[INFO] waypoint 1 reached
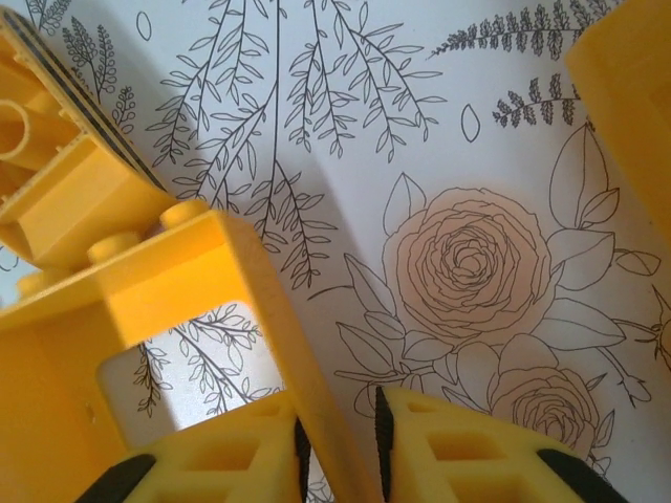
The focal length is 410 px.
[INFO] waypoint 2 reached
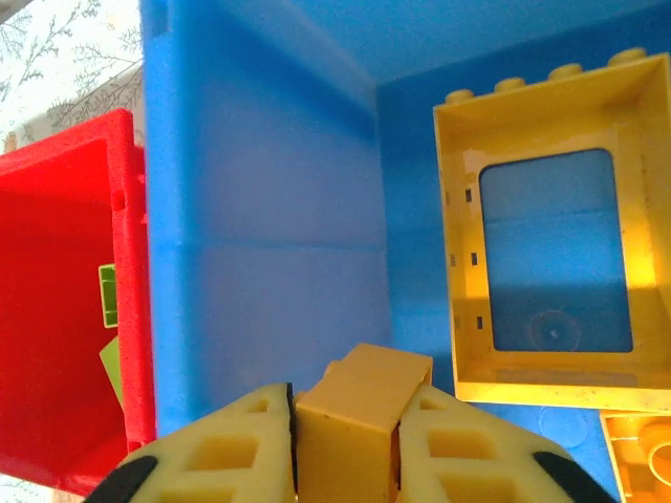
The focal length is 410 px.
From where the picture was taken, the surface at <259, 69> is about 11.2cm away.
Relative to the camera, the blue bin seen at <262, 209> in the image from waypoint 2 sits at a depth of 11.0cm.
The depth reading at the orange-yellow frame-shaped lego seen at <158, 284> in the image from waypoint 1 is 10.2cm.
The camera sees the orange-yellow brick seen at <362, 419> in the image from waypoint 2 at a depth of 7.5cm.
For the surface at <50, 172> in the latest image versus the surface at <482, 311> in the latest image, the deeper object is the surface at <50, 172> in the latest image.
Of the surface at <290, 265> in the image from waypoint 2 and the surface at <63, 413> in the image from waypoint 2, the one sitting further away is the surface at <63, 413> in the image from waypoint 2.
